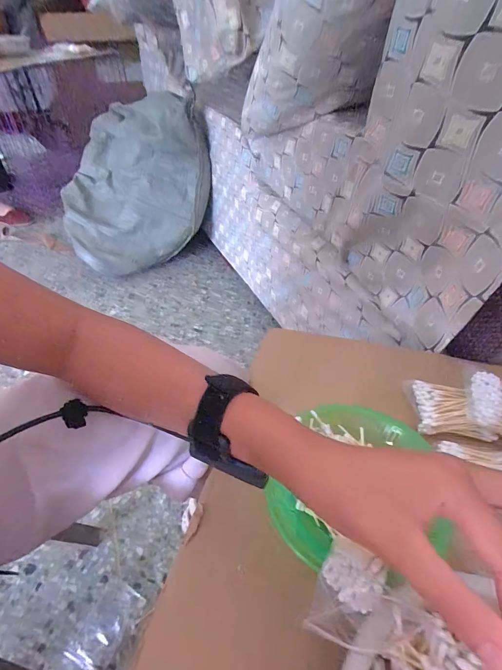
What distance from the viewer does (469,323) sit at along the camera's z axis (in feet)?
1.43

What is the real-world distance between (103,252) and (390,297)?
3.607ft

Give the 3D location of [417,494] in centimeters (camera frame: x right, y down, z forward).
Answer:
(8.5, 8.1, 17.8)

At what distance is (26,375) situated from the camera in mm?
361

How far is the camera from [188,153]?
3.965 feet

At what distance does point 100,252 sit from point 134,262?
12.5 cm

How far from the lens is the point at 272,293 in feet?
3.47

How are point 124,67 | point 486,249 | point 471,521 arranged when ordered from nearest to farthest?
point 471,521, point 486,249, point 124,67

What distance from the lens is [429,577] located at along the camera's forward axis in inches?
6.46

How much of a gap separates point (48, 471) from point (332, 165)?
2.110 feet

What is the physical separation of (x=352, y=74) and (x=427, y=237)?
0.34 m

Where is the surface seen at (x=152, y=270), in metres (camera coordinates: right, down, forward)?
(-0.383, -0.252, 1.357)

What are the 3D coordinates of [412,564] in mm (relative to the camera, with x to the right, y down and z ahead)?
(79, 112, 170)

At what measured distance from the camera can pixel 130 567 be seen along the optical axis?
67.7 centimetres

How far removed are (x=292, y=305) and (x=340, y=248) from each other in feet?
0.95

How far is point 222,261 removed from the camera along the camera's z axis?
144.0cm

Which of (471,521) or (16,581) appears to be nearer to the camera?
(471,521)

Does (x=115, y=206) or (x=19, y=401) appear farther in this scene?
(x=115, y=206)

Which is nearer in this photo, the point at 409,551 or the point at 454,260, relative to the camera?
the point at 409,551

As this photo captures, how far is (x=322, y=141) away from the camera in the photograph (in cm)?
66.5

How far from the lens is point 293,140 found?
28.26 inches

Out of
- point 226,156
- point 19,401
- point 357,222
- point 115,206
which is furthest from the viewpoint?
point 115,206

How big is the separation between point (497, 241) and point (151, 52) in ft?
5.20
